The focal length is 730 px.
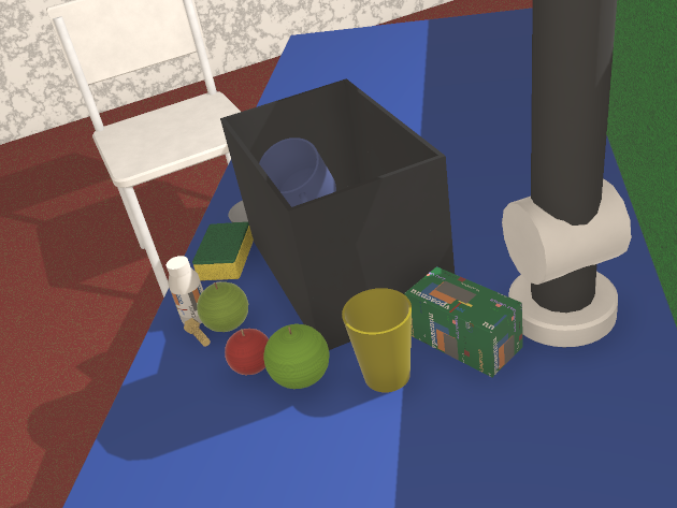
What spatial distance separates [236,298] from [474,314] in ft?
1.054

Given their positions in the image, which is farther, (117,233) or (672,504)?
(117,233)

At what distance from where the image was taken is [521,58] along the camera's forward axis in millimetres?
1602

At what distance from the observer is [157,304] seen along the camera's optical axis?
229.4cm

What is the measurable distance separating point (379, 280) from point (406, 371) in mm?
122

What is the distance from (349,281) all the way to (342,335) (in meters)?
0.082

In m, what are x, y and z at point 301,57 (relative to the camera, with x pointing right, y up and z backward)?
(-0.092, 0.489, -1.818)

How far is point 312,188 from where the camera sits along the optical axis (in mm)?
1004

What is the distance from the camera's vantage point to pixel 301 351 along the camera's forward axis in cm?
85.5

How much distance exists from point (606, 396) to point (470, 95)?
83.5 centimetres

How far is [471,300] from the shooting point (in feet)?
2.855

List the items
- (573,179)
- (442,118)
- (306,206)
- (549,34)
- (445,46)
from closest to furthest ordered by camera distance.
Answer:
1. (549,34)
2. (573,179)
3. (306,206)
4. (442,118)
5. (445,46)

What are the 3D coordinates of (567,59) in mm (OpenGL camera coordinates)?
(219, 185, -696)

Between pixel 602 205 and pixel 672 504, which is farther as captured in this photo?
pixel 602 205

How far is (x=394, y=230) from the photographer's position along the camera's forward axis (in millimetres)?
888

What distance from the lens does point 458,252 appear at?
1071mm

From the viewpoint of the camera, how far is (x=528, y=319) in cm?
88.7
